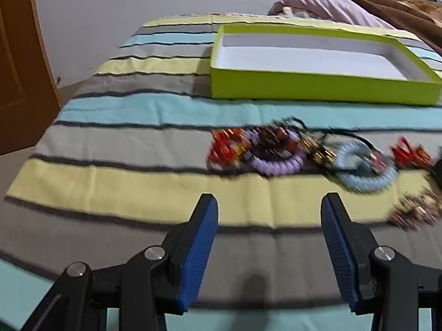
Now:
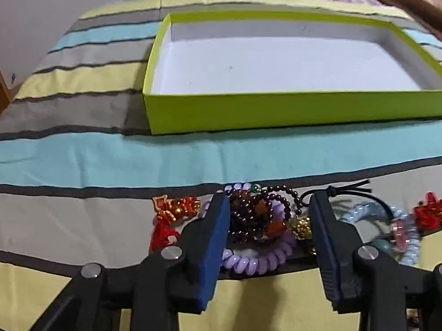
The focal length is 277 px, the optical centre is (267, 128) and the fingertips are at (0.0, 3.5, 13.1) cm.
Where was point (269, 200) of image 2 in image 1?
[286, 129]
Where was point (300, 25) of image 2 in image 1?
[323, 41]
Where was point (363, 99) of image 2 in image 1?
[361, 83]
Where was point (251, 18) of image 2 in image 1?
[284, 33]
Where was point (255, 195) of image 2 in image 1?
[277, 126]
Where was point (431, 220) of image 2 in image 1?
[406, 160]
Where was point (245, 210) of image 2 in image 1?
[272, 136]
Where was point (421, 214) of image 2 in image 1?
[398, 155]
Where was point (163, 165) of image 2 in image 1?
[219, 114]
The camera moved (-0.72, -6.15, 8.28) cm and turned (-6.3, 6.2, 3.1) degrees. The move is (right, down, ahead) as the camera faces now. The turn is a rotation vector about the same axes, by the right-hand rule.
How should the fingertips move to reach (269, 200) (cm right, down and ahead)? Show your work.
Match in image 1: (286, 129)
Lens distortion: small
Without the rotation = (286, 129) rotated by (6.3, -6.2, -3.1) degrees = (255, 98)
Shift in y = 98 - 200 = -102 px
Pixels from centre = 98 - 128 = -30 px
Depth = (focal length * move down - pixels from centre * move ahead) / shift = (277 * (-6.15) - (-30) * 8.28) / (-102) = (-1703.55 - (-248.4)) / (-102) = -1455.15 / (-102) = 14.3 cm
Right of the camera = (x - centre x) * depth / focal length = (269 - 267) * 14.3 / 277 = 0.1 cm
Down from the camera = (y - centre y) * depth / focal length = (200 - 128) * 14.3 / 277 = 3.7 cm
Offset = (right, down, depth) - fingertips = (0.1, 3.7, 14.3) - (0.0, 3.5, 13.1) = (0.1, 0.2, 1.2) cm
Would the fingertips close on that exact spot? maybe
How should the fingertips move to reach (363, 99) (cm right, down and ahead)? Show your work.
Match in image 1: (361, 83)
Lens distortion: too large to triangulate
Depth ≈ 19.4 cm
Right of the camera ≈ 7.1 cm
Down from the camera ≈ -2.1 cm
Offset = (right, down, depth) - fingertips = (7.1, -2.1, 19.4) - (0.0, 3.5, 13.1) = (7.1, -5.6, 6.3) cm
Would the fingertips close on that exact spot? no
